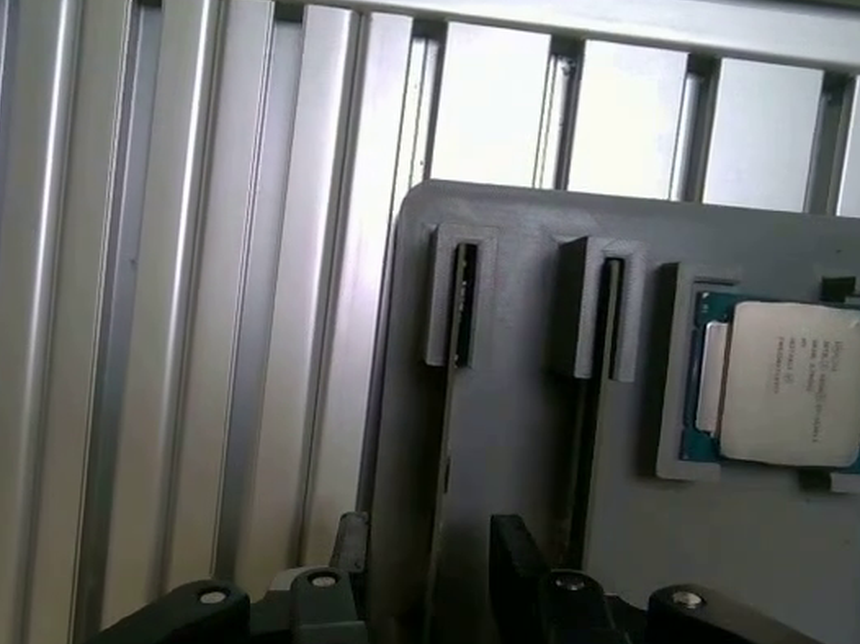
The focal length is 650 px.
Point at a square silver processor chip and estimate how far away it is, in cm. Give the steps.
Location: (800, 357)
Edge pixels: (787, 464), (805, 305)
Size in the image = √((805 - 787)² + (464 - 305)²) = 160 px
Actual size ≈ 4.2 cm
Distance from the camera = focal length · actual size / size in the image = 650 · 4.2 / 160 = 17.1 cm
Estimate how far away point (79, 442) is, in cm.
18.5
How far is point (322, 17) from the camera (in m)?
0.181
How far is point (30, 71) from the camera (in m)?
0.181
